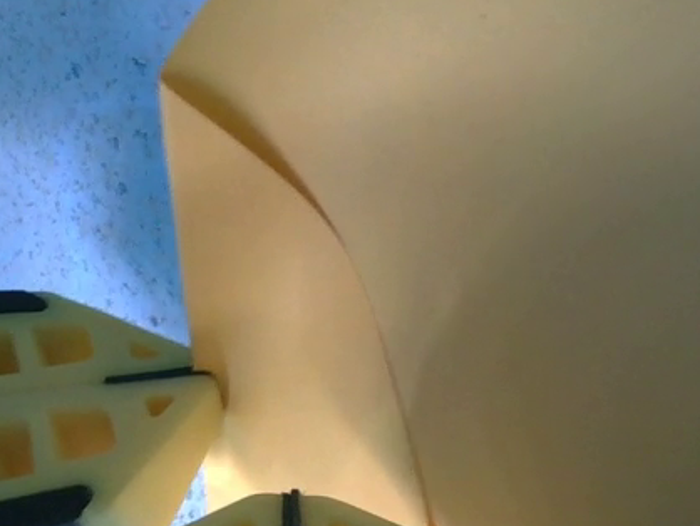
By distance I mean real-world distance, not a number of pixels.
Now find how far the point at (447, 183) is from the point at (121, 171).
Answer:
approximately 10.9 centimetres
Quick check: how far is the point at (128, 131) from the point at (131, 104)?
Answer:
approximately 0.8 centimetres
What's the z-distance of the point at (447, 183) from the camera?
Answer:
approximately 9.2 centimetres
